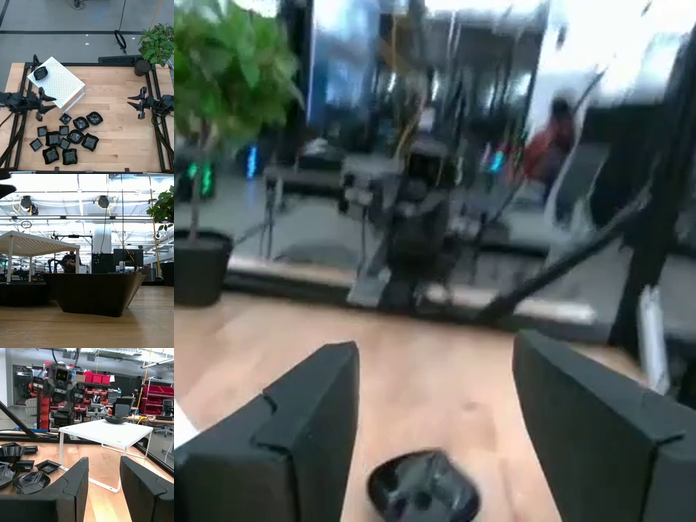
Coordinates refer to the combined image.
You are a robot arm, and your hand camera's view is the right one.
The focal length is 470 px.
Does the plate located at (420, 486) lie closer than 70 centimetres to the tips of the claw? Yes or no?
yes
